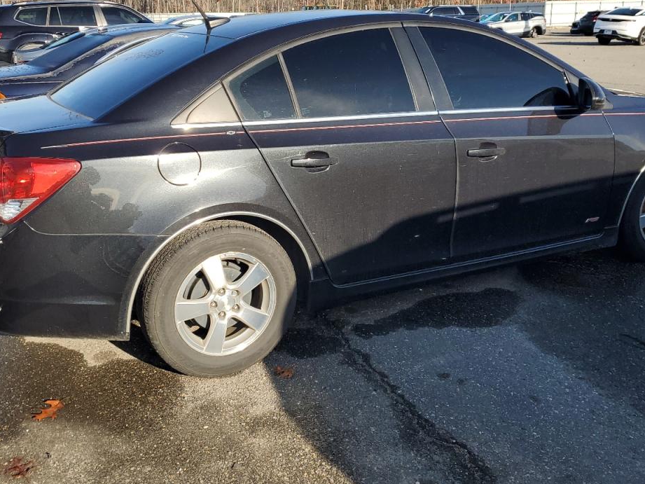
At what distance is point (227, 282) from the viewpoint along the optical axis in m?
3.18

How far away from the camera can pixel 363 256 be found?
3.52 m

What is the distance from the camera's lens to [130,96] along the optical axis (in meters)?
3.17

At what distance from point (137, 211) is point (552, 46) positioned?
29791mm

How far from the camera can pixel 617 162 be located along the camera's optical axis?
13.7ft

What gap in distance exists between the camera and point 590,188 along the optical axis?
13.5 ft

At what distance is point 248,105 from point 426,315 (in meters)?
1.59

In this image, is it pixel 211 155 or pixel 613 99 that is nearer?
pixel 211 155

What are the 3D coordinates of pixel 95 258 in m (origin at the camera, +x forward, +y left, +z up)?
(2.92, 0.97, -0.07)

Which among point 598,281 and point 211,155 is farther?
point 598,281

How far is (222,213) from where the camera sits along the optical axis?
3054 mm

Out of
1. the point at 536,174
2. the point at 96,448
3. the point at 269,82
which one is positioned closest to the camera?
the point at 96,448

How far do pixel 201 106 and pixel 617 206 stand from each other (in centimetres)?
270

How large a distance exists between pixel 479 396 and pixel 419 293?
1.19 m

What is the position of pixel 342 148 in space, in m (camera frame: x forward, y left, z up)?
(3.33, -0.10, 0.46)

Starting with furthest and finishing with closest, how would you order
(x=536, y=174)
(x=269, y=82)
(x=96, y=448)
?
(x=536, y=174) → (x=269, y=82) → (x=96, y=448)

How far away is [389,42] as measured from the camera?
3616mm

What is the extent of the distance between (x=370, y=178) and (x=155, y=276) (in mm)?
1155

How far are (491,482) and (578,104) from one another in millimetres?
2410

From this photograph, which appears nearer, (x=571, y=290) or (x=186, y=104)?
(x=186, y=104)

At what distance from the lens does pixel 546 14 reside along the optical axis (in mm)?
49025

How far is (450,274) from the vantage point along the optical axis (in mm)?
3806

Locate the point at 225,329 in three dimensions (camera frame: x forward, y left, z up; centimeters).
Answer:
(322, 45, -41)
